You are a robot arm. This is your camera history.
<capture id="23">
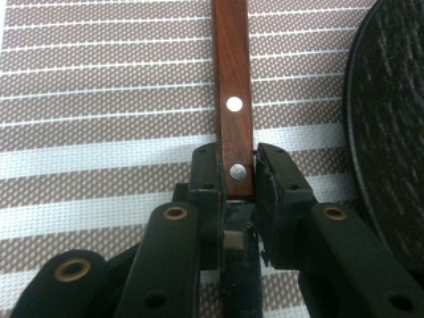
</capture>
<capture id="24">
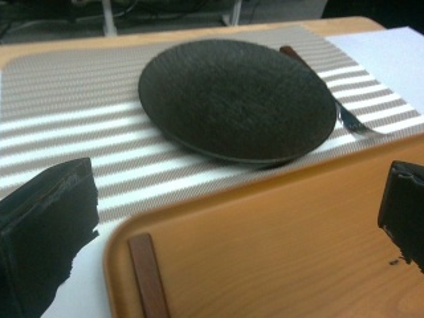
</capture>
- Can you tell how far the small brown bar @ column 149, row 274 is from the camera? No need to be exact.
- 182 millimetres
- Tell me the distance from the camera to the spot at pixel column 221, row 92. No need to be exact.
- 322 millimetres
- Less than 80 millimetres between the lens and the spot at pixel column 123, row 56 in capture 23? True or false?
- false
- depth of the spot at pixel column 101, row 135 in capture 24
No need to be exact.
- 272 millimetres
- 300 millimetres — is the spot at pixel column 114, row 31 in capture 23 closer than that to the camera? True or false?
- true
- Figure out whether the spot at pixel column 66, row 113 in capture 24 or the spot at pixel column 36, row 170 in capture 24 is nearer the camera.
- the spot at pixel column 36, row 170 in capture 24
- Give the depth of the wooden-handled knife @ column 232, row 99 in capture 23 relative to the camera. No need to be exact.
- 97 millimetres
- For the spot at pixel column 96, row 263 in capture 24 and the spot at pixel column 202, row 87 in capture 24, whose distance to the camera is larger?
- the spot at pixel column 202, row 87 in capture 24
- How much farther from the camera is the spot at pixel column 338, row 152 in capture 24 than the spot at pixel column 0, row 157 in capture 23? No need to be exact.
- 179 millimetres
